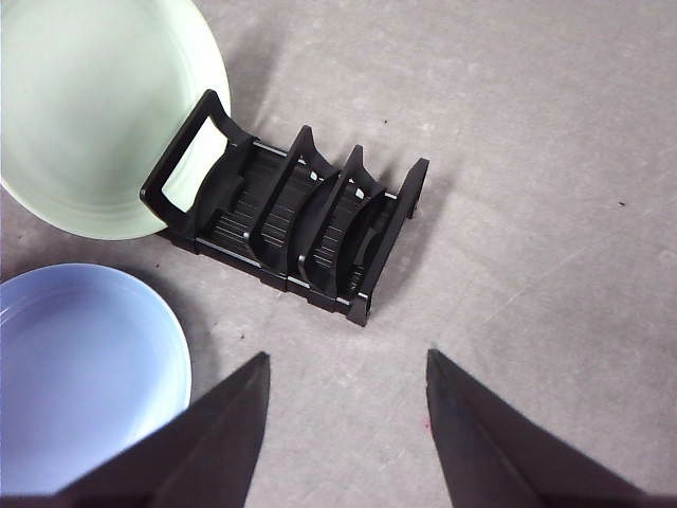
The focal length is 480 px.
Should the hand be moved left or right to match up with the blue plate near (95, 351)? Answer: Left
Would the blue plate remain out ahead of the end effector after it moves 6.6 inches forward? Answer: Yes
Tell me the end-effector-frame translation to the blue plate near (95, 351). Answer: Left by 7.8 inches; down by 5.4 inches; forward by 8.6 inches
